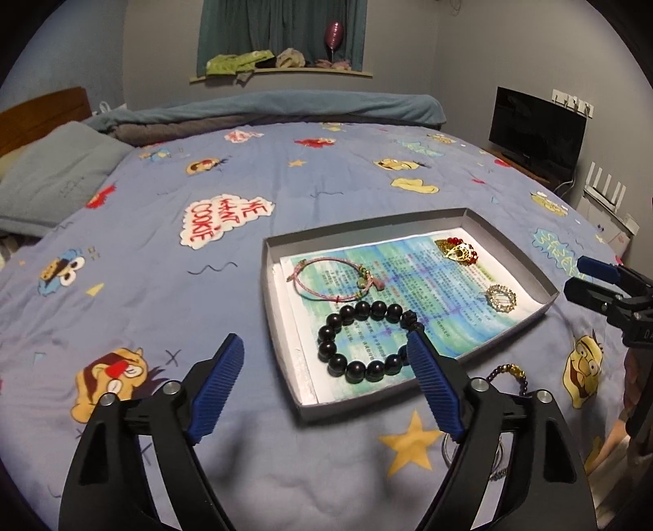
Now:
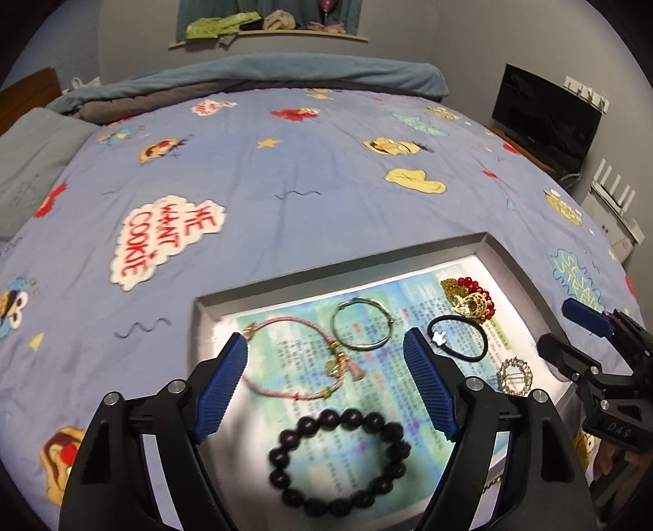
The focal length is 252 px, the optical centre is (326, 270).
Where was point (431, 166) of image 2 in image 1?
[427, 177]
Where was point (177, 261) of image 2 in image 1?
[239, 230]
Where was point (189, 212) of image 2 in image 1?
[244, 204]
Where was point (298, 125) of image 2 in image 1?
[320, 150]
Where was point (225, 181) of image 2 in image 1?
[269, 186]
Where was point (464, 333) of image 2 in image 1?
[455, 270]
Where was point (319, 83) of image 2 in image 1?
[332, 117]
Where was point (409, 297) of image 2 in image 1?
[412, 248]
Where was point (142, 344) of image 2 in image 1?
[213, 279]
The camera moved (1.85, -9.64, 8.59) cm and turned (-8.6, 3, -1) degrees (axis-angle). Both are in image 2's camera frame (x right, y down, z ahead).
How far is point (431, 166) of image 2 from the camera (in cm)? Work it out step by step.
In image 1: (427, 177)
Lens distortion: too large to triangulate
Depth ~ 40.4 cm
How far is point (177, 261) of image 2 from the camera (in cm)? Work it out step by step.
In image 1: (239, 230)
Lens distortion: too large to triangulate
Depth ~ 22.9 cm
